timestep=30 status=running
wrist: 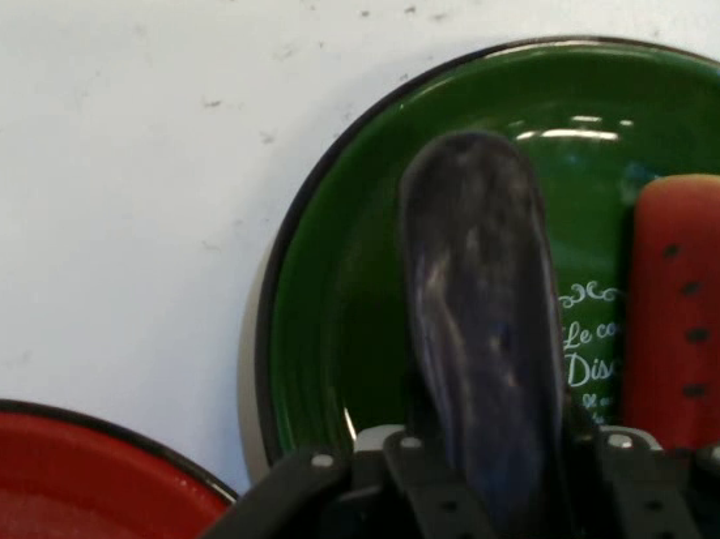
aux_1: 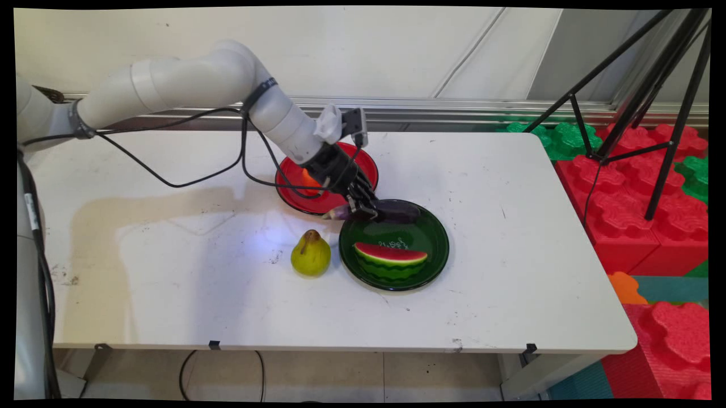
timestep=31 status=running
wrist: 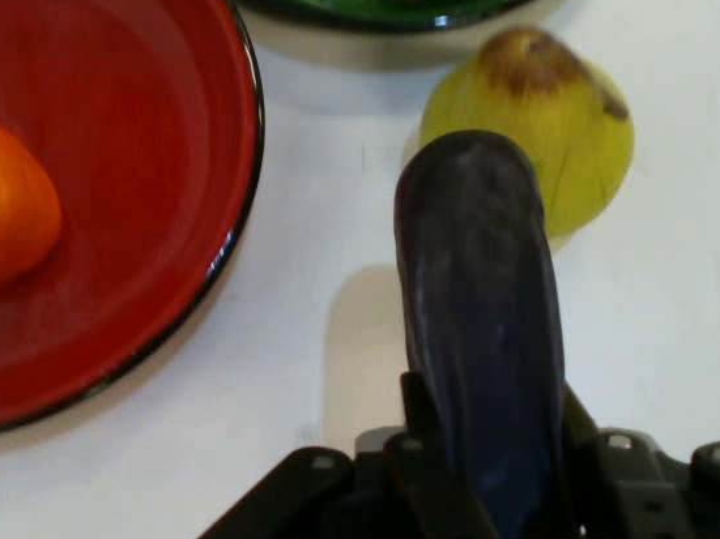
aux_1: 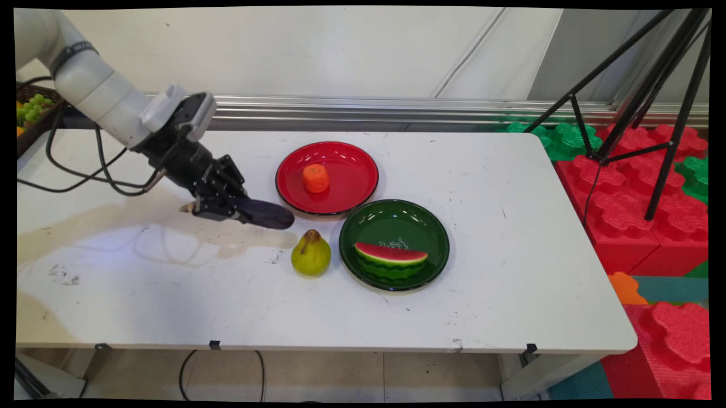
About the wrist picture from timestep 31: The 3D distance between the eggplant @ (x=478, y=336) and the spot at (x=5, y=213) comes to 20.1 cm.
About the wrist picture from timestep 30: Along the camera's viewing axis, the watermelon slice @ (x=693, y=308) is 25.3 cm out.
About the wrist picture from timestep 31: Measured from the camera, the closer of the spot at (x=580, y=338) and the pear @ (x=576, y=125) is the pear @ (x=576, y=125).
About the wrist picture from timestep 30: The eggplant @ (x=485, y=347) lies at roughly 16.1 cm from the camera.
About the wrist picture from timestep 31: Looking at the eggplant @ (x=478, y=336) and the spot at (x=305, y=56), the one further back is the spot at (x=305, y=56).
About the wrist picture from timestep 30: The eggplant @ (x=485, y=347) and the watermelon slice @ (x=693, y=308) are 12.2 cm apart.
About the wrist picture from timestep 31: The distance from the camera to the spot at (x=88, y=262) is 32.4 cm.
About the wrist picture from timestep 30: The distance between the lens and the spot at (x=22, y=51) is 29.7 cm.
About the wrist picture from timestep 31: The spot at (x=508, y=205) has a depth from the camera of 17.3 cm.
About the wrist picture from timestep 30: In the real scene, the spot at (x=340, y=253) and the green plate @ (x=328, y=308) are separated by 1.9 cm, point to point.
